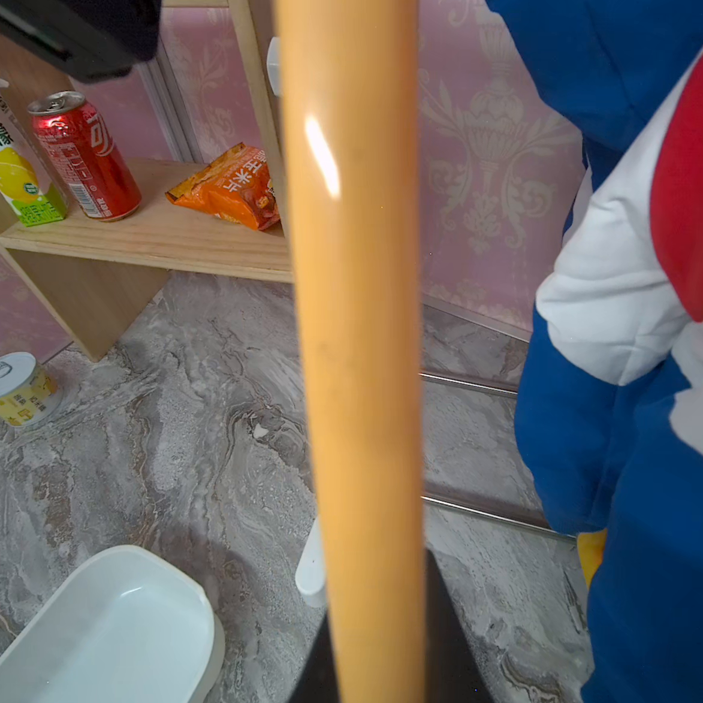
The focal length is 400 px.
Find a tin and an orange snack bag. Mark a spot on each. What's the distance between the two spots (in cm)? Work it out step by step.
Tin: at (71, 130), depth ≈ 41.0 cm
Orange snack bag: at (226, 190), depth ≈ 43.4 cm
Difference in the image plane ≈ 15.7 cm
Depth difference = 43.4 − 41.0 = 2.4 cm
Straight-line distance = √(difference in the image plane² + depth difference²) = √(15.7² + 2.4²) = 15.9 cm
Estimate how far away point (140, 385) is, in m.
0.597
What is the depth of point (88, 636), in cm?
39.2
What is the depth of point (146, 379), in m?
0.605
